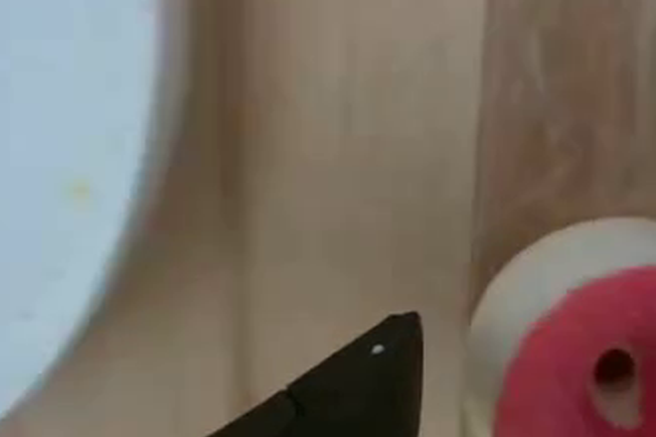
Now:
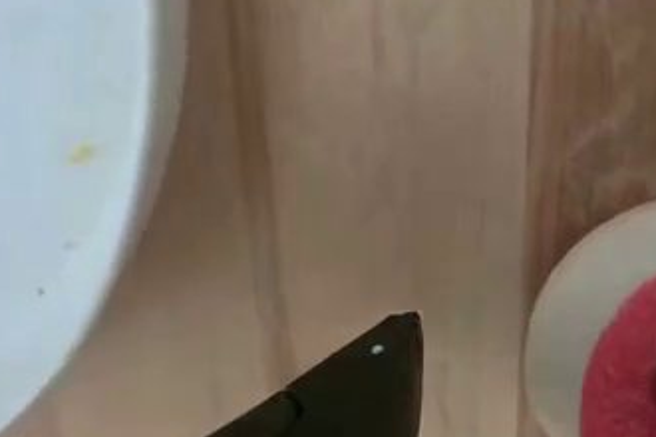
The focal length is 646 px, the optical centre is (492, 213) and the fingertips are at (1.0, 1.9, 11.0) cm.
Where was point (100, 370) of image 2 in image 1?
[79, 378]
